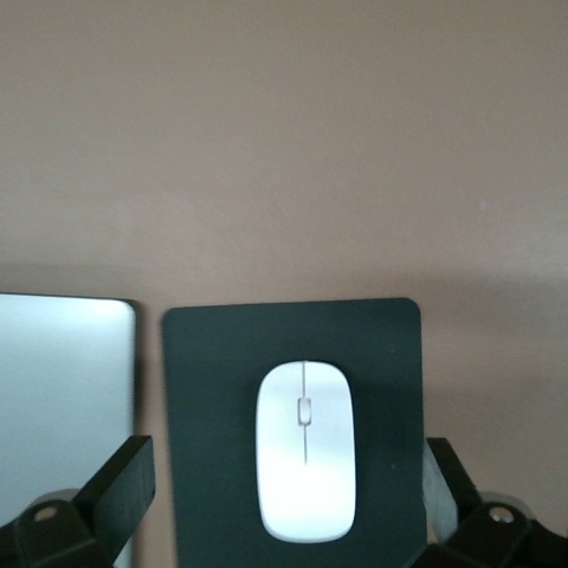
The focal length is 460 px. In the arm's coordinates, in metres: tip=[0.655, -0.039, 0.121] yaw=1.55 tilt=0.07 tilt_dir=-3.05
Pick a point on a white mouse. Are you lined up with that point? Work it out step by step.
White mouse: pixel (304, 450)
Going straight down, the gripper lands at: (302, 389)
Error right in the picture ≈ 0.001 m
Error up in the picture ≈ -0.036 m
Picture right, in the arm's axes = (cos(yaw), sin(yaw)) = (cos(1.55), sin(1.55)) = (0.021, 1.000)
Picture up, in the arm's axes = (-sin(yaw), cos(yaw)) = (-1.000, 0.021)
Move = error right × picture right + error up × picture up = 0.001 × (0.021, 1.000) + (-0.036) × (-1.000, 0.021) = (0.036, 0.000) m
New position = tip + move = (0.655, -0.039) + (0.036, 0.000) = (0.691, -0.039) m
Distance to move = √(0.036² + 0.000²) = 0.036 m
Lined up (within 0.02 m)? 0.036 ≥ 0.02, so no
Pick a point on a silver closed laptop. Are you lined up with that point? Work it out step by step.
Silver closed laptop: pixel (31, 404)
Going straight down, the gripper lands at: (302, 389)
Error right in the picture ≈ -0.168 m
Error up in the picture ≈ -0.007 m
Picture right, in the arm's axes = (cos(yaw), sin(yaw)) = (cos(1.55), sin(1.55)) = (0.021, 1.000)
Picture up, in the arm's axes = (-sin(yaw), cos(yaw)) = (-1.000, 0.021)
Move = error right × picture right + error up × picture up = -0.168 × (0.021, 1.000) + (-0.007) × (-1.000, 0.021) = (0.003, -0.168) m
New position = tip + move = (0.655, -0.039) + (0.003, -0.168) = (0.658, -0.207) m
Distance to move = √(0.003² + (-0.168)²) = 0.168 m
Lined up (within 0.02 m)? 0.168 ≥ 0.02, so no
